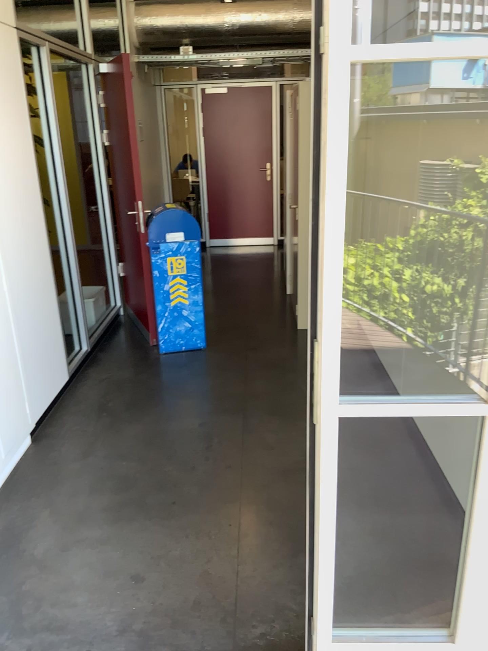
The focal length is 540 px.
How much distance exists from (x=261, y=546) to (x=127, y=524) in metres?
0.59

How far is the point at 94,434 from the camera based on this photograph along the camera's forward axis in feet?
9.94

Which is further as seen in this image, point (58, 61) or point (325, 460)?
point (58, 61)

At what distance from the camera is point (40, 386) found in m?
3.10

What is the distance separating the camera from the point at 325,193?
45.3 inches

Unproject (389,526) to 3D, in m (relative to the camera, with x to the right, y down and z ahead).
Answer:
(0.60, 0.85, 2.22)

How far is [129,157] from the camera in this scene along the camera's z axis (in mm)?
3787

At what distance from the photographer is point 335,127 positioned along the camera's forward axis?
1.09m

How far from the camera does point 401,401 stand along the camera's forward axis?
1295mm

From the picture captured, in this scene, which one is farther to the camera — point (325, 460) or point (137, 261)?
point (137, 261)

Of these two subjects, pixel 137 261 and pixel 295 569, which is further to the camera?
pixel 137 261

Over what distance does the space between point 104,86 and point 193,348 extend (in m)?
2.30

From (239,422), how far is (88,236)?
248 centimetres

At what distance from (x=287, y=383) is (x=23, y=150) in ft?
6.80

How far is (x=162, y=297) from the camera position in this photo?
404 centimetres

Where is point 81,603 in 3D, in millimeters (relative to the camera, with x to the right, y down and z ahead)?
(-582, 1023, 1956)

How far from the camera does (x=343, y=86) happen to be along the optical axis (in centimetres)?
106

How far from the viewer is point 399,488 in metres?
2.45

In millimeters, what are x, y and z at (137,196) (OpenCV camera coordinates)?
(-763, -884, 3924)

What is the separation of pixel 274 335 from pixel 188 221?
1.14 m

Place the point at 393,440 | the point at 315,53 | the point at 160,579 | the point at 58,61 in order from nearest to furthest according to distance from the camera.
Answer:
the point at 315,53
the point at 160,579
the point at 393,440
the point at 58,61

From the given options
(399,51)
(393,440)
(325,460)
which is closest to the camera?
(399,51)

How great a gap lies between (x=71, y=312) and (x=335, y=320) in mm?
2788
